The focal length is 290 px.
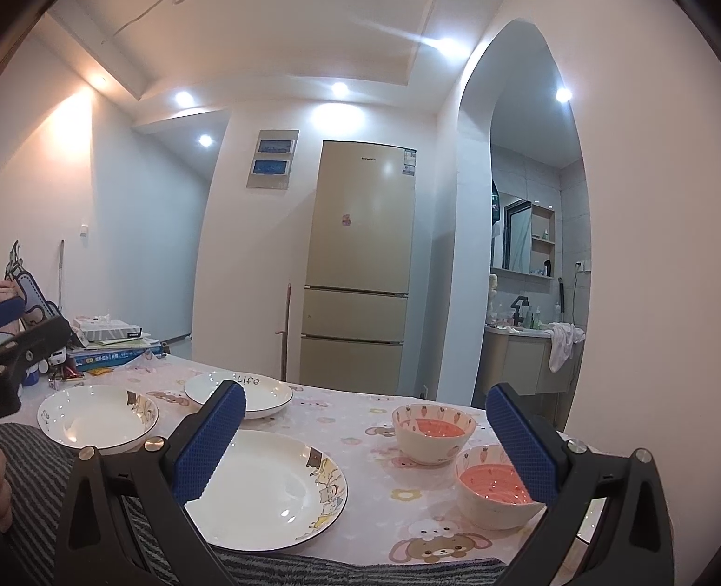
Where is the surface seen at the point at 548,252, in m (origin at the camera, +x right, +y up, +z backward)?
(1.520, 0.335, -1.935)

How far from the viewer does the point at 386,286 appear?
140.9 centimetres

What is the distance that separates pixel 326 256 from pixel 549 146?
199.2cm

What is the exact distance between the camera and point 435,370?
1.58 meters

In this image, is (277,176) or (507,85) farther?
(277,176)

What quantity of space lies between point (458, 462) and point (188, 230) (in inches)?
153.57

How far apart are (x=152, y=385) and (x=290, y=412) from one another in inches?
11.38

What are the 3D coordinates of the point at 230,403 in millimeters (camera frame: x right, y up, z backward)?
(-47, -39, -90)

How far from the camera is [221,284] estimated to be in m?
1.83

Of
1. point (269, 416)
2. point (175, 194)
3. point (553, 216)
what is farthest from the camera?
point (175, 194)

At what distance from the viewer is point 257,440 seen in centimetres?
30.7

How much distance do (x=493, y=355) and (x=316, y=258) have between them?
1.16m

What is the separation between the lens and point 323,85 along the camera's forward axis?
5.597ft

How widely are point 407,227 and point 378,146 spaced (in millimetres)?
486

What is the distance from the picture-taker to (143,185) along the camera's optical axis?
2.17 meters

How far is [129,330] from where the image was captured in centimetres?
54.8

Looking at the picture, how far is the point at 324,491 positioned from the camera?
0.24 metres

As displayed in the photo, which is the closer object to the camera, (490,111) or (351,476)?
(351,476)

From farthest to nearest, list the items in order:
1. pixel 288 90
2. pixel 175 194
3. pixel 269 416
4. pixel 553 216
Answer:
pixel 175 194, pixel 553 216, pixel 288 90, pixel 269 416

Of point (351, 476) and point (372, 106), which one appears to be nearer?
point (351, 476)

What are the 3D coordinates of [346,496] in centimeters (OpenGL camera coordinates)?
(-1.4, -19.2, -22.0)

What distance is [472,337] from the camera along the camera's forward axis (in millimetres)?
1505

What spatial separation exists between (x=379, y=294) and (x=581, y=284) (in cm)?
160.4
